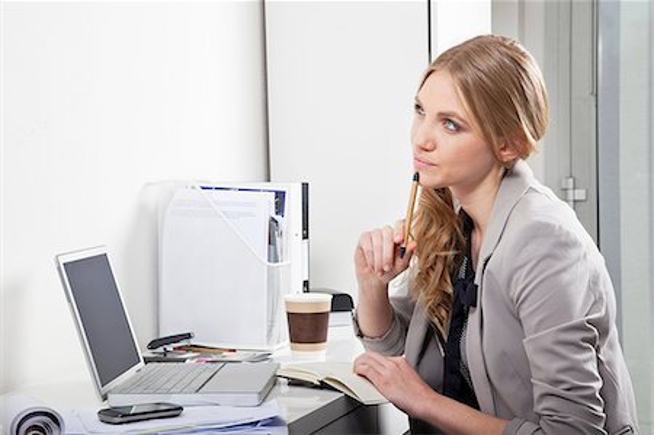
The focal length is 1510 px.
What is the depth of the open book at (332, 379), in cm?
255.0
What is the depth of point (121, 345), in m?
2.522
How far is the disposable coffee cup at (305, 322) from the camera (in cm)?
285.8
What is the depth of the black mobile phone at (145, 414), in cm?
231.5
